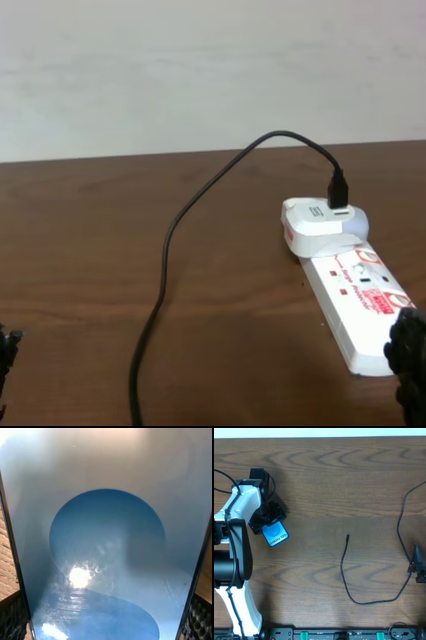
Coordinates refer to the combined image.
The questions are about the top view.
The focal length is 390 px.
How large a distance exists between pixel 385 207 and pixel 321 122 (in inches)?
7.96

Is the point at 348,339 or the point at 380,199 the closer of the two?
the point at 348,339

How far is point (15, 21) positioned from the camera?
1.618 ft

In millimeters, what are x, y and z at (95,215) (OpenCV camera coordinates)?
(-143, 2, 459)

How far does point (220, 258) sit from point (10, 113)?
405 mm

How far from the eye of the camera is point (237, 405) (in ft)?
0.828

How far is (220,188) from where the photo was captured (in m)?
0.509

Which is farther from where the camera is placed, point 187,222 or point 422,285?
point 187,222

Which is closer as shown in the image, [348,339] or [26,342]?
[348,339]

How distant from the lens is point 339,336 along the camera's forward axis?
28.5cm

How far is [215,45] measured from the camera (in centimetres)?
53.7

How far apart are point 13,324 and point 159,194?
243mm

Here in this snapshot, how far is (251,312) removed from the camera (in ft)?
1.058

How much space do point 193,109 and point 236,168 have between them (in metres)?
0.114

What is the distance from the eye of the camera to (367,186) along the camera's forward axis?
1.675 ft

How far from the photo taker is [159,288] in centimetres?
35.0

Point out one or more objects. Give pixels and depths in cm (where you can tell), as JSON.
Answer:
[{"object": "pale wall", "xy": [167, 71], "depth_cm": 54.8}, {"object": "strip", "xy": [358, 290], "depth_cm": 30.7}, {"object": "cable", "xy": [164, 261]}]

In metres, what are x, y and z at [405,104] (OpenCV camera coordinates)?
(0.295, -0.167, 0.606)
